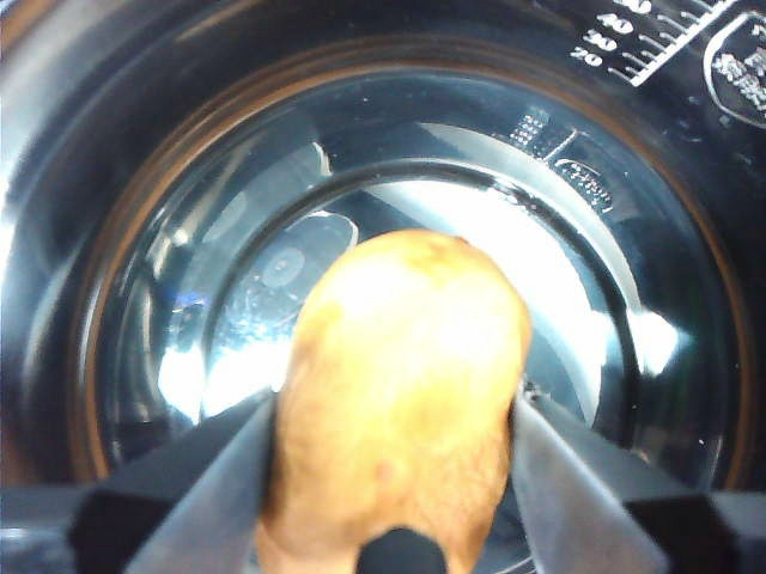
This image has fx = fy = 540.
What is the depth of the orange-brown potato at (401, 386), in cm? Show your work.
Real span ≈ 6.2 cm
Endpoints: (376, 537), (427, 231)
Span in pixels = √((427 − 376)² + (537 − 231)²) = 310 px
Depth = focal length × real span / span in pixels = 540 × 6.2 / 310 = 10.8 cm
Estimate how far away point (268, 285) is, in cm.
17.4
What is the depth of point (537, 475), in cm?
10.6
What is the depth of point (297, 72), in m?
0.138
